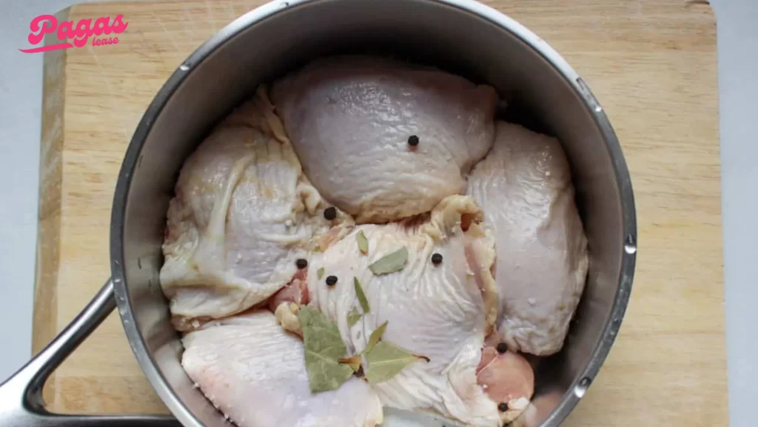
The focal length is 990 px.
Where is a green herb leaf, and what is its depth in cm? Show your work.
Pixel: (323, 351)
Endpoints: (311, 307), (332, 389)
Size in the image = sqrt((332 - 311)**2 + (389 - 307)**2) = 85 px
Actual size ~ 4.1 cm
Depth = focal length * actual size / size in the image = 990 * 4.1 / 85 = 47.8 cm
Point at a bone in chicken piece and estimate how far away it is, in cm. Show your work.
Pixel: (240, 219)
Endpoints: (189, 329), (272, 105)
Size in the image = sqrt((272 - 189)**2 + (329 - 105)**2) = 239 px
Actual size ~ 11.7 cm
Depth = focal length * actual size / size in the image = 990 * 11.7 / 239 = 48.5 cm
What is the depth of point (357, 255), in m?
0.489
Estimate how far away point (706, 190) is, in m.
0.517
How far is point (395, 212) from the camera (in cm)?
49.7
